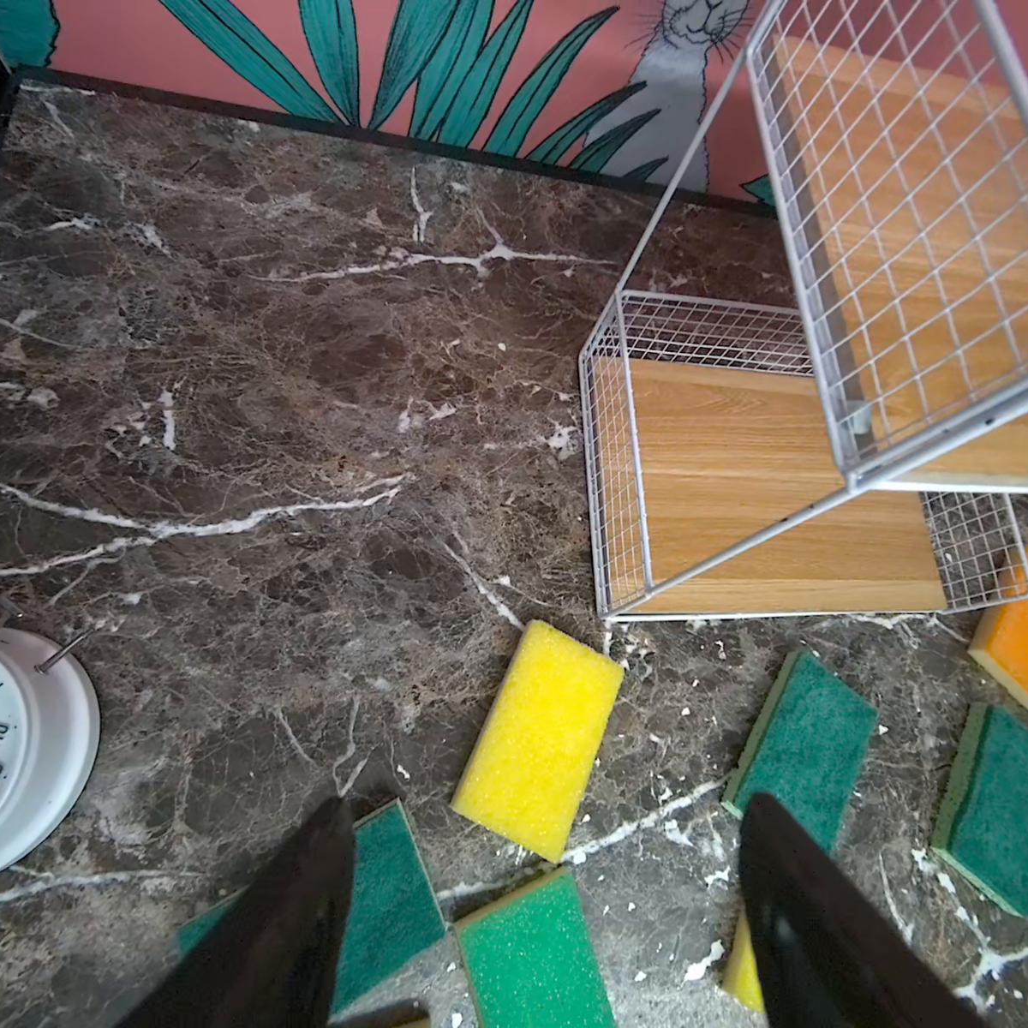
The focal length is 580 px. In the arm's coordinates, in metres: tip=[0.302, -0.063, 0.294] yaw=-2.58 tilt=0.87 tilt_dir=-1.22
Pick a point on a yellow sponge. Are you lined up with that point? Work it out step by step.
Yellow sponge: at (539, 739)
Going straight down, the gripper lands at: (421, 769)
Error right in the picture ~ 0.069 m
Error up in the picture ~ 0.016 m
Picture right, in the arm's axes = (cos(yaw), sin(yaw)) = (cos(-2.58), sin(-2.58)) = (-0.846, -0.533)
Picture up, in the arm's axes = (-sin(yaw), cos(yaw)) = (0.533, -0.846)
Move = error right * picture right + error up * picture up = 0.069 * (-0.846, -0.533) + 0.016 * (0.533, -0.846) = (-0.050, -0.050) m
Target = tip + move = (0.302, -0.063) + (-0.050, -0.050) = (0.252, -0.113) m
Distance to move = sqrt((-0.050)**2 + (-0.050)**2) = 0.071 m
Lined up (within 0.02 m)? 0.071 >= 0.02, so no
